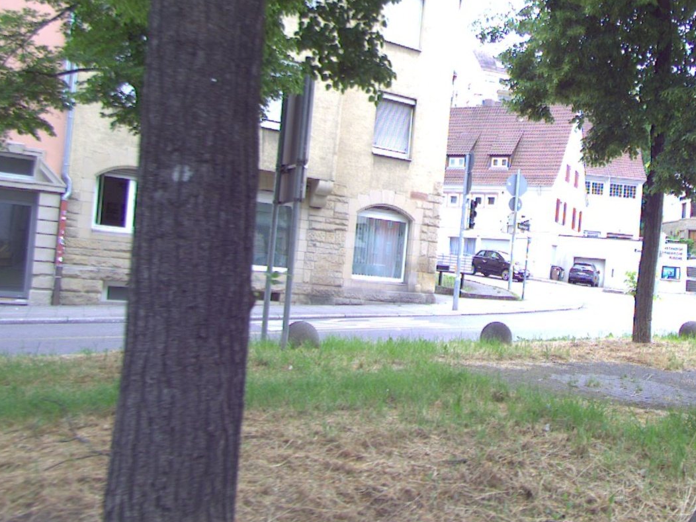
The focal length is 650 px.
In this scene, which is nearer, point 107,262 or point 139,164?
point 139,164

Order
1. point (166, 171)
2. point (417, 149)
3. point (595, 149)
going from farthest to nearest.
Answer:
point (417, 149), point (595, 149), point (166, 171)

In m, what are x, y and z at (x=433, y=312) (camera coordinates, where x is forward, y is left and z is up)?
(16.10, -2.13, -1.23)

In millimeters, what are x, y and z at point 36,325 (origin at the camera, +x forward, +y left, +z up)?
(12139, 5282, -1067)

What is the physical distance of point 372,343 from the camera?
8078mm

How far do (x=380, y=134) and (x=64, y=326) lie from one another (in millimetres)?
10485

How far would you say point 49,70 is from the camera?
7235 mm

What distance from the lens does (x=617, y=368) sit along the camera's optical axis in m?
7.36

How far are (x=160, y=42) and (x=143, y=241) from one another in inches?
27.9

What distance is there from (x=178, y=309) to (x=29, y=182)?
15.2 meters

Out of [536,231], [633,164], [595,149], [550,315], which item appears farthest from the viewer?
[633,164]

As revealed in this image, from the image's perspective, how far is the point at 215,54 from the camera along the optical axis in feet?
8.40

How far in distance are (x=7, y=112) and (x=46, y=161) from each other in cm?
1002

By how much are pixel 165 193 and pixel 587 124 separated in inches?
320

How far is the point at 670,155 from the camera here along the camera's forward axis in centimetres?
820

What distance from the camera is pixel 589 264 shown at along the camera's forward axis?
40.1 m

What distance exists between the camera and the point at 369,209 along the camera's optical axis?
63.9 feet

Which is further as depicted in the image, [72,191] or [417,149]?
[417,149]

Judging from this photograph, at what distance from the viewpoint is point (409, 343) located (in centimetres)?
837

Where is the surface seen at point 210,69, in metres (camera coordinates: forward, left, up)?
(2.52, 0.50, 0.68)

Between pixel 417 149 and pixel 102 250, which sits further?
pixel 417 149

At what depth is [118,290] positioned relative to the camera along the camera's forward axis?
2568 mm

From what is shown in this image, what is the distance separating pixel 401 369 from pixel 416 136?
1461 centimetres
